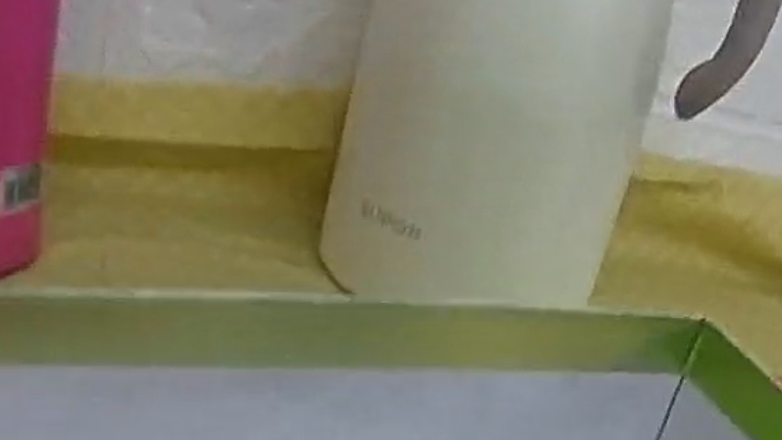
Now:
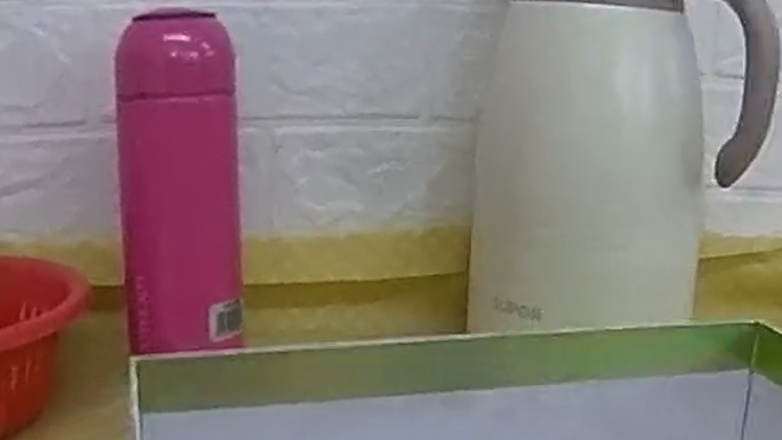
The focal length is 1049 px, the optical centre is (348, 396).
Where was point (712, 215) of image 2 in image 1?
[649, 133]
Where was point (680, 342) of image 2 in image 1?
[603, 335]
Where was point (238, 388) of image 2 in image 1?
out of view
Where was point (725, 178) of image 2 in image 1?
[687, 108]
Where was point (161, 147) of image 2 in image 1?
out of view
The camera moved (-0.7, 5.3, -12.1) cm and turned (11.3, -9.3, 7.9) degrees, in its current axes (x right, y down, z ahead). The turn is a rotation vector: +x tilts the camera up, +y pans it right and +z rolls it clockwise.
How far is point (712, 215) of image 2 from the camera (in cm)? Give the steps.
In image 1: (649, 133)
Lens distortion: too large to triangulate
Depth: about 67.7 cm
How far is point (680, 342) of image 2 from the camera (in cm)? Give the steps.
In image 1: (603, 335)
Lens distortion: too large to triangulate
Depth: about 44.4 cm
